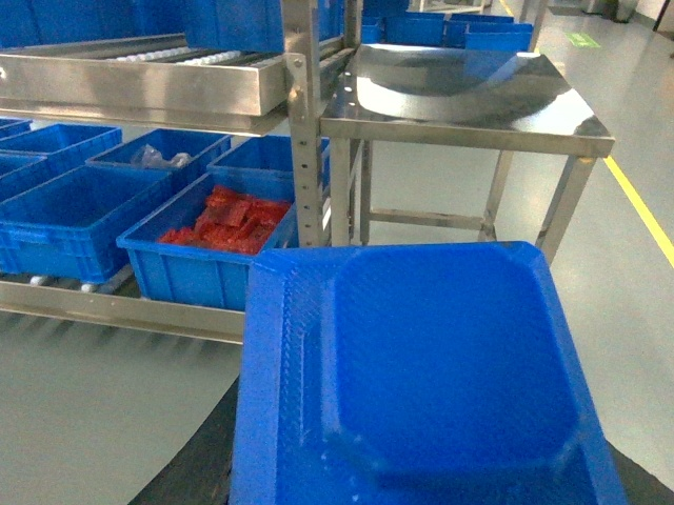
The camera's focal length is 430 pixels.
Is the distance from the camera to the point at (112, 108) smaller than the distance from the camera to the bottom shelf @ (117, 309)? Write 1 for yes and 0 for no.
1
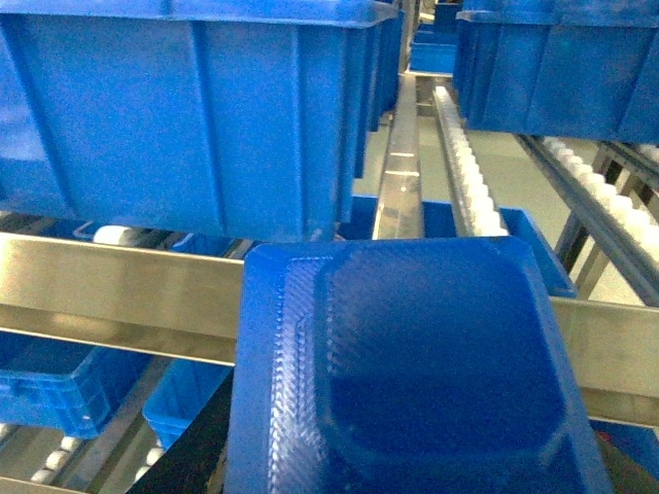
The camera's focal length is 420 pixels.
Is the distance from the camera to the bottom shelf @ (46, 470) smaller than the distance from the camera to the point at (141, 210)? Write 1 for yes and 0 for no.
0
